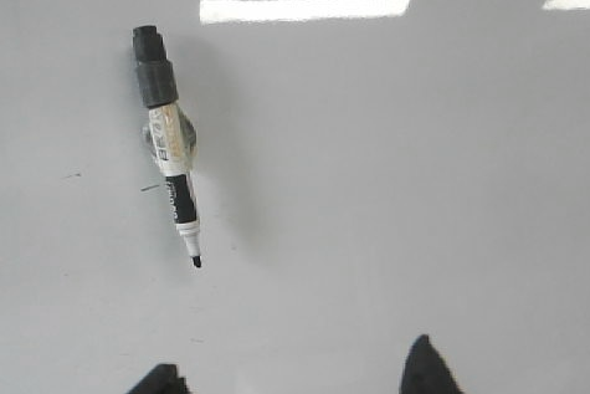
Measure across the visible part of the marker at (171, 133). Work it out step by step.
Physical size ≈ 13.6 cm
Edge pixels: (149, 26), (199, 267)
Size in pixels = sqrt((199 - 149)^2 + (267 - 26)^2) = 246 px
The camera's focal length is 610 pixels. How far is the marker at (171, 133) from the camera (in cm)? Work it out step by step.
Distance = focal length * physical size / size in pixels = 610 * 13.6 / 246 = 33.7 cm
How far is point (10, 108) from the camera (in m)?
0.342
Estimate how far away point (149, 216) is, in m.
0.380
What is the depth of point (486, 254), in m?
0.437
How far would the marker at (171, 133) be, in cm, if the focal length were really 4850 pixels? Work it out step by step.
Distance = focal length * physical size / size in pixels = 4850 * 13.6 / 246 = 268.1 cm
